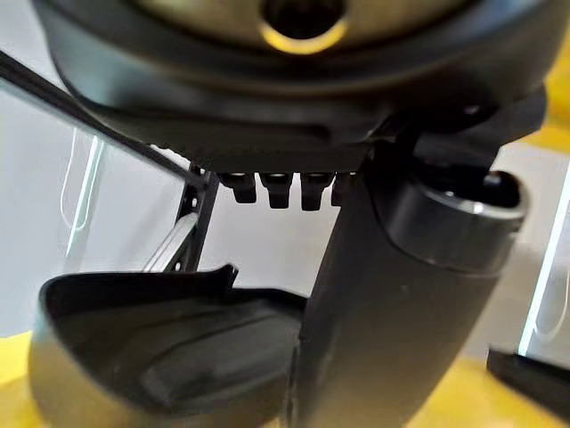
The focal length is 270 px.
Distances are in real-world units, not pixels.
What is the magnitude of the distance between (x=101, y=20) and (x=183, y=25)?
0.012 m

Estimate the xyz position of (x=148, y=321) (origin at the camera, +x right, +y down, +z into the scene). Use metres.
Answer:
(-0.097, 0.062, 0.175)

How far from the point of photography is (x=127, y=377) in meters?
0.122

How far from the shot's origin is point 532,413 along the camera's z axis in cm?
14.9

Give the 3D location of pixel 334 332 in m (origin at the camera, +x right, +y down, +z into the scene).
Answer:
(0.009, 0.026, 0.066)

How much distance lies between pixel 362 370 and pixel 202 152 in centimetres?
7.5

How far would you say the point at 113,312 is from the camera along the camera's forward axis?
0.545 ft

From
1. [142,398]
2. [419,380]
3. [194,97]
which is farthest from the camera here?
[142,398]

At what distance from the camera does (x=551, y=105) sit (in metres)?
0.186

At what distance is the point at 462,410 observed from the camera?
14.8 cm

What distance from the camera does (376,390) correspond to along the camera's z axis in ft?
0.236

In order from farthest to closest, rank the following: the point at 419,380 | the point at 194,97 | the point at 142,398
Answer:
the point at 142,398 > the point at 419,380 > the point at 194,97

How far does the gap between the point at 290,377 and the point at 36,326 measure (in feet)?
0.338

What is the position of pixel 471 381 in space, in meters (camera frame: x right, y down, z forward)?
(0.119, 0.107, 0.184)

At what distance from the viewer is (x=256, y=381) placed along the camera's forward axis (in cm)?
9.9

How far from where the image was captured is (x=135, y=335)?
15.7 centimetres

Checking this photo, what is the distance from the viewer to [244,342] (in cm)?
17.8

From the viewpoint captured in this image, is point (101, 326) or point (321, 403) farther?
point (101, 326)

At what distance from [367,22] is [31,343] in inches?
5.90

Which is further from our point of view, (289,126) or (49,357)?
(49,357)

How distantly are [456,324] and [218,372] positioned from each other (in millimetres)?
125

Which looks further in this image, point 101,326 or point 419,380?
point 101,326
